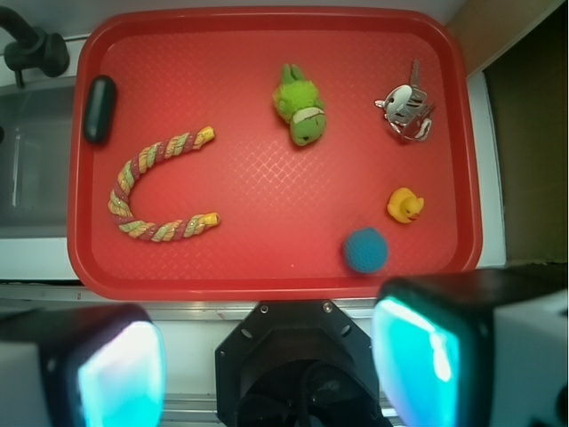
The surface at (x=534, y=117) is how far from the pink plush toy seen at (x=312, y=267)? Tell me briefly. This photo doesn't show any pink plush toy.
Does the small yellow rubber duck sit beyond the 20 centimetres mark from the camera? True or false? True
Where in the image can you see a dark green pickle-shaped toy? (x=100, y=108)
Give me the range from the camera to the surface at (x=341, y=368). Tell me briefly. It's roughly 20.9 centimetres from the lens.
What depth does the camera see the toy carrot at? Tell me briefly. I can't answer that: there isn't a toy carrot in the photo.
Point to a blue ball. (x=366, y=251)
